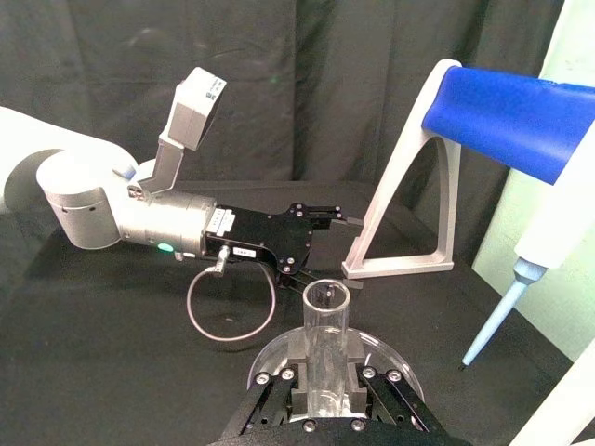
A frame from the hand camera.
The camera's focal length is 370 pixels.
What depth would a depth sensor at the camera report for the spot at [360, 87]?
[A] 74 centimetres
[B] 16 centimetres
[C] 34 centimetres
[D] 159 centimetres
[A] 74 centimetres
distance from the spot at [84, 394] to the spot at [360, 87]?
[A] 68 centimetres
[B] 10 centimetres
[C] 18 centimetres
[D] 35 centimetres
[A] 68 centimetres
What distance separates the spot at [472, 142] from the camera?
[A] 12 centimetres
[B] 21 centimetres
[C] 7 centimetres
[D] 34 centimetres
[D] 34 centimetres
